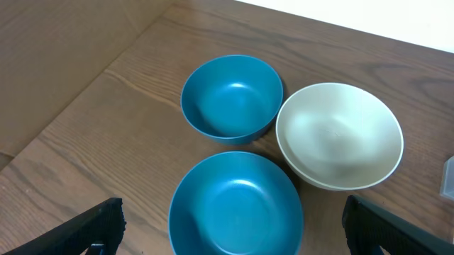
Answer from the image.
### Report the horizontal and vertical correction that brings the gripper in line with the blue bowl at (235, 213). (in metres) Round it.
Go 0.01 metres right and 0.19 metres down.

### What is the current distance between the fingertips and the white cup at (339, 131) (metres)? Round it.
That's about 0.35 metres.

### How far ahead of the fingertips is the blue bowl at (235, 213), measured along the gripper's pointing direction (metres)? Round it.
Estimated 0.18 metres.

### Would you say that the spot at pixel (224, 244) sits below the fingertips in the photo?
Yes.

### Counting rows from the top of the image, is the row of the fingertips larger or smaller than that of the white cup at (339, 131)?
The row number is larger for the fingertips.

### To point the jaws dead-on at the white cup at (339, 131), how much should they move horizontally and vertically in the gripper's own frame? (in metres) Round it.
It's 0.19 metres right and 0.10 metres down.

